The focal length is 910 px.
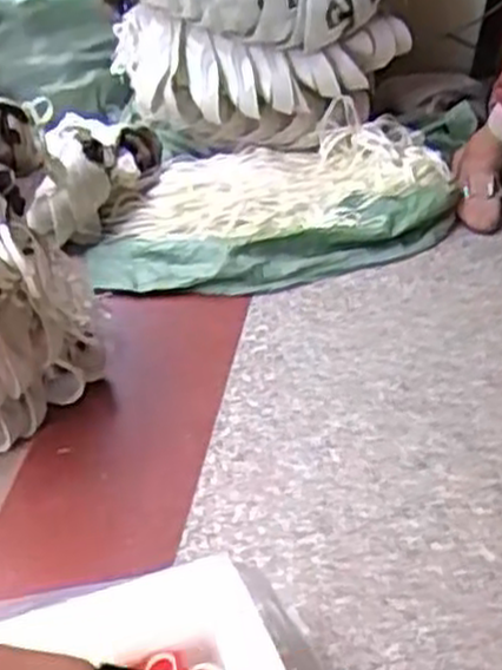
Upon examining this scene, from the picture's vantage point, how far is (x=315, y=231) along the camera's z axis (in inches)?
56.60

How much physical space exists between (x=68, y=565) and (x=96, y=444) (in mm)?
164

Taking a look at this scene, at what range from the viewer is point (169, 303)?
1.384 m

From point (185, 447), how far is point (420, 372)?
350mm

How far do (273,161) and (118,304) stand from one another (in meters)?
0.407

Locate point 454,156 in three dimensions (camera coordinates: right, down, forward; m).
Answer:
(0.350, -0.306, 1.576)

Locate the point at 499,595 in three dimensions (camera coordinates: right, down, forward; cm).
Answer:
(27.9, 29.2, 100.4)

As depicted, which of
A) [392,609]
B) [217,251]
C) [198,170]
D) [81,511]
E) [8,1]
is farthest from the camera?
[8,1]

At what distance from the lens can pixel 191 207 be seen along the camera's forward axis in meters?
1.522

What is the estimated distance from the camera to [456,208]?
1506 millimetres

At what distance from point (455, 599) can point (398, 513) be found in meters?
0.129

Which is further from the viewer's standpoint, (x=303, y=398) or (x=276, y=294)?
(x=276, y=294)

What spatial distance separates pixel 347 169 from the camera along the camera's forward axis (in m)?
1.535

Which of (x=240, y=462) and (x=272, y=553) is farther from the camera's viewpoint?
(x=240, y=462)

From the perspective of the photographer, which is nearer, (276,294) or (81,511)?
(81,511)

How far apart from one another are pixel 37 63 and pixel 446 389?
1.039m

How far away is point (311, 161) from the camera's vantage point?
5.181ft

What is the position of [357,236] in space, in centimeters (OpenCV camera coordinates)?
(16.8, -15.4, 143.7)

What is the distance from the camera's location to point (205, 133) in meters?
1.611

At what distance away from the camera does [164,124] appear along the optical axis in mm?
1628

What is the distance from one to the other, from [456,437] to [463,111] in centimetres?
68.1

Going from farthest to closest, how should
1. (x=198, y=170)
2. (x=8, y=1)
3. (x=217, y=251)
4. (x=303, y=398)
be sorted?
(x=8, y=1)
(x=198, y=170)
(x=217, y=251)
(x=303, y=398)

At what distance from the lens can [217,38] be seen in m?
1.461
